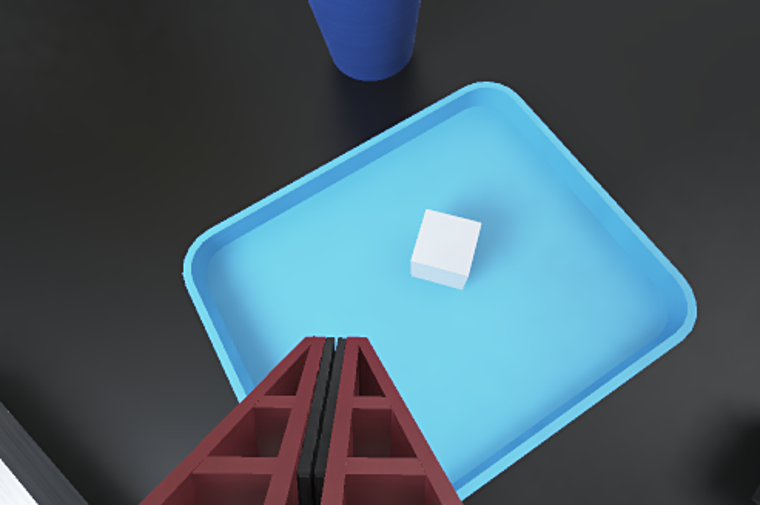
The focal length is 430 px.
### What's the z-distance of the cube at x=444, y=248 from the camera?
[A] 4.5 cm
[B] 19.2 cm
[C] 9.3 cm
[B]

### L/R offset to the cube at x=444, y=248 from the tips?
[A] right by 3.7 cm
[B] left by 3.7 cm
[A]

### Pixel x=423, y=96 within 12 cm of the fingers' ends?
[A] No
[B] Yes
[A]

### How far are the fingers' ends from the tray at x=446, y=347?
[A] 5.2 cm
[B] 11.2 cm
[B]

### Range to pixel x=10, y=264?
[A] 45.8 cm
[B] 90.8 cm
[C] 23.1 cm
[C]

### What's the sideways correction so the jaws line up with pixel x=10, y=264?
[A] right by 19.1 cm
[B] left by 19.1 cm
[B]

